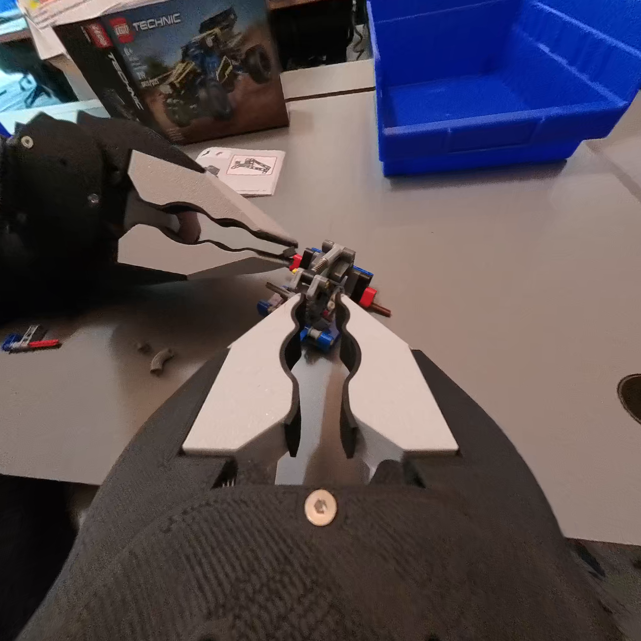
I want to know how far the toy box at (194,76) is from the camera.
14in
What's the range from the camera to the spot at pixel (278,293)?
7in
How far is the toy box at (194,76) away from the leaflet at (249,170)?
6in
Verify: the leaflet at (249,170) has smaller depth from the camera than the spot at pixel (68,226). (yes/no)
no
